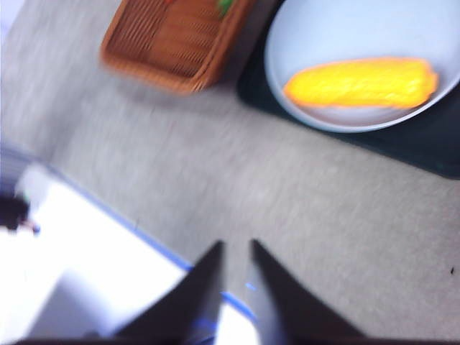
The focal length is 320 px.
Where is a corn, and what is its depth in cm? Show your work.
Pixel: (381, 82)
Endpoints: (360, 60), (360, 106)
Size in pixels = 106 - 60 = 46 px
Real size ≈ 4.3 cm
Distance from the camera = focal length · real size / size in pixels = 320 · 4.3 / 46 = 29.9 cm
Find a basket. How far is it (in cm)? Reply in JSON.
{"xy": [169, 43], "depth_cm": 46.6}
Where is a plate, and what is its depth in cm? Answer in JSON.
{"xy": [313, 32], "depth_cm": 37.1}
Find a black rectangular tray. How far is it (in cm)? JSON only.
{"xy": [424, 141], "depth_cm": 29.9}
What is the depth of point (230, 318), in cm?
34.2
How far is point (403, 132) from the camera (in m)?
0.309
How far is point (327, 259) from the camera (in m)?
0.314
